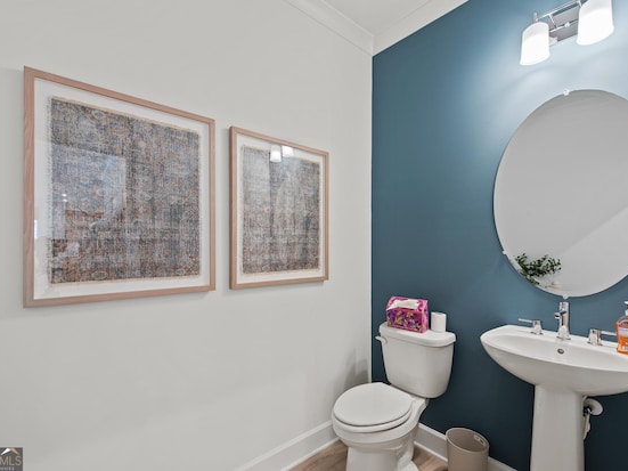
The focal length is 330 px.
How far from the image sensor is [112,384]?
1294mm

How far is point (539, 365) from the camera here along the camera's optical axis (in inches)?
49.2

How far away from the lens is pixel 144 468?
53.8 inches

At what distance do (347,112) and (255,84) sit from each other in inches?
27.9

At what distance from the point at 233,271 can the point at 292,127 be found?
0.88m

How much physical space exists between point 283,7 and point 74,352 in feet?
6.33

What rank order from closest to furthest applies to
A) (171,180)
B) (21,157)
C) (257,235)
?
1. (21,157)
2. (171,180)
3. (257,235)

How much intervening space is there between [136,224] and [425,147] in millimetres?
1648

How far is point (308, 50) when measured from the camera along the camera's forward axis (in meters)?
1.97

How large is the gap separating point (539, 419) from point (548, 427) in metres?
0.04

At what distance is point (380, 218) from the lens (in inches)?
91.6

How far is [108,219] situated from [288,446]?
4.89 ft

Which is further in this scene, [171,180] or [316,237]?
[316,237]

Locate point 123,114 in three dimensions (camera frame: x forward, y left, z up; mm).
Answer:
(1325, 753, 479)

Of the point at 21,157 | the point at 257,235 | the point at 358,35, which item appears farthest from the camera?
the point at 358,35

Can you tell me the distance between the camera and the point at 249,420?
1689mm

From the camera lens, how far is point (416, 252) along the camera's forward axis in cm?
210

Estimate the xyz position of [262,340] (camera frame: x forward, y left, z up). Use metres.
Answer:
(1.75, 0.27, -0.55)

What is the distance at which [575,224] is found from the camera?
150cm

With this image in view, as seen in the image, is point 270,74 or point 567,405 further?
point 270,74

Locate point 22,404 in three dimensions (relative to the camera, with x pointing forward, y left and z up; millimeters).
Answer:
(1123, 976, -564)

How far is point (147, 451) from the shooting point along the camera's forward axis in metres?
1.38

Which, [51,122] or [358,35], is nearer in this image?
[51,122]
